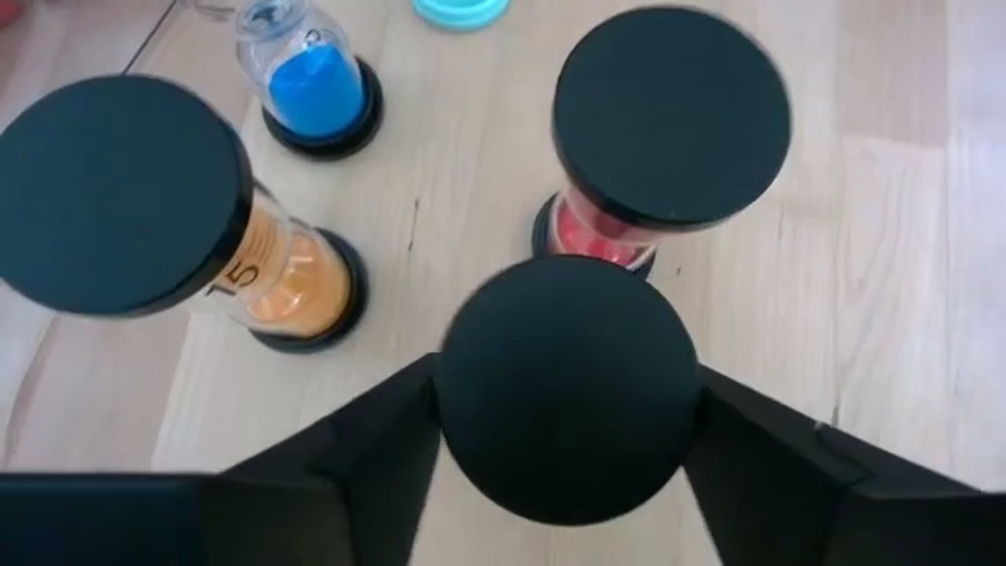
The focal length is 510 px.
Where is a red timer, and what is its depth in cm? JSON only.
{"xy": [670, 117], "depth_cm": 9.8}
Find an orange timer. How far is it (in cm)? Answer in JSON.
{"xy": [283, 269], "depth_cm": 12.8}
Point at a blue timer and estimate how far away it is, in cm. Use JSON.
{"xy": [316, 87], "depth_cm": 17.4}
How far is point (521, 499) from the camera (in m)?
0.087
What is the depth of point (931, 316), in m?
0.193
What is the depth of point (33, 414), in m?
0.176
